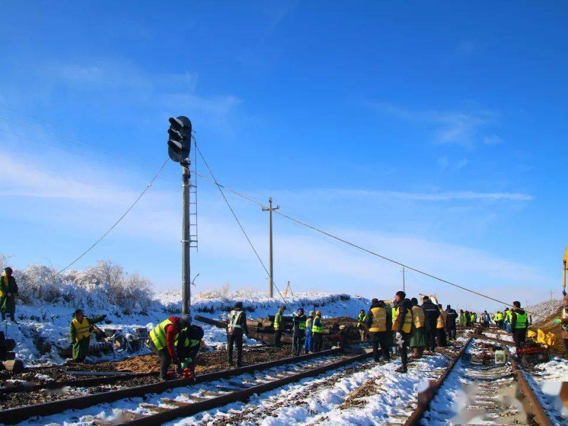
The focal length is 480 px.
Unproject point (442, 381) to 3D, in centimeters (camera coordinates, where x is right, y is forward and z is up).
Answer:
(329, 1008, -349)

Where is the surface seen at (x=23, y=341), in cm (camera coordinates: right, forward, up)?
(-742, 1369, -365)

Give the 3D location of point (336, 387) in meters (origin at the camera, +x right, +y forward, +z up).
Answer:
(1.04, 9.55, -3.43)

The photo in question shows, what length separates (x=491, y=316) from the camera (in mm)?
64818

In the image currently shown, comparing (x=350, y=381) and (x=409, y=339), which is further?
(x=409, y=339)

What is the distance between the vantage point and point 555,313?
177 feet

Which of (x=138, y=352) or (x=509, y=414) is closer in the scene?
(x=509, y=414)

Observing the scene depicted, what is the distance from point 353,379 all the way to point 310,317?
24.3ft

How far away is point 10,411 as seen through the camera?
6.26 m

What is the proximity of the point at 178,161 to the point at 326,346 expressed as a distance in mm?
9446

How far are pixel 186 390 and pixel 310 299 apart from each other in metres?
32.1

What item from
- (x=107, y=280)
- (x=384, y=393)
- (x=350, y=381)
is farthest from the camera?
(x=107, y=280)

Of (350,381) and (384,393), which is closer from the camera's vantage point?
(384,393)

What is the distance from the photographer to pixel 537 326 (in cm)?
4567

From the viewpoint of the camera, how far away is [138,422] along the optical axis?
6158mm

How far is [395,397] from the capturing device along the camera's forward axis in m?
8.47

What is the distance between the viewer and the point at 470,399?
8.69 meters

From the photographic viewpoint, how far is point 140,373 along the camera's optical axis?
1055 cm

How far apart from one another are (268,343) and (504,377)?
36.3ft

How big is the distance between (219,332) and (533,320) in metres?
57.6

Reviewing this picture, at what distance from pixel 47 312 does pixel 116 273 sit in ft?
15.3

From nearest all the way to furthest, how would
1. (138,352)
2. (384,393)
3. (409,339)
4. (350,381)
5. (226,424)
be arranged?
1. (226,424)
2. (384,393)
3. (350,381)
4. (409,339)
5. (138,352)

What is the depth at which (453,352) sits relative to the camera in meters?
17.6
